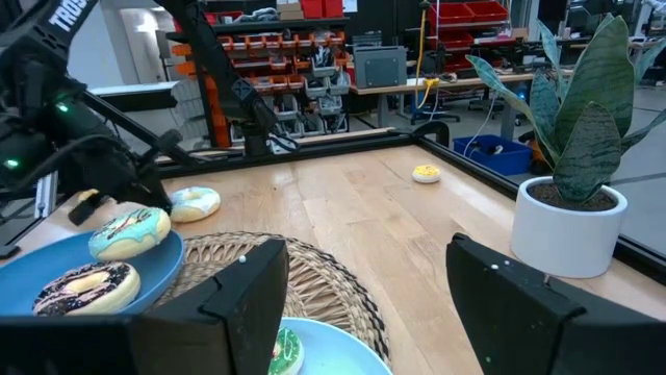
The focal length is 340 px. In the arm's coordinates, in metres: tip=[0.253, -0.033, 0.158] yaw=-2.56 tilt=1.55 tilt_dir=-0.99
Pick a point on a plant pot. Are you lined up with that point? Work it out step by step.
Plant pot: at (563, 239)
Where the gripper would land if it went straight down: below the image
Error right in the image ≈ 0.203 m
Error up in the image ≈ 0.194 m
Image right, in the arm's axes = (cos(yaw), sin(yaw)) = (cos(-2.56), sin(-2.56)) = (-0.836, -0.549)
Image up, in the arm's axes = (-sin(yaw), cos(yaw)) = (0.549, -0.836)
Move = error right × image right + error up × image up = 0.203 × (-0.836, -0.549) + 0.194 × (0.549, -0.836) = (-0.063, -0.274) m
New position = tip + move = (0.253, -0.033) + (-0.063, -0.274) = (0.190, -0.307) m
Distance to move = √((-0.063)² + (-0.274)²) = 0.281 m
Lined up (within 0.02 m)? 0.281 ≥ 0.02, so no
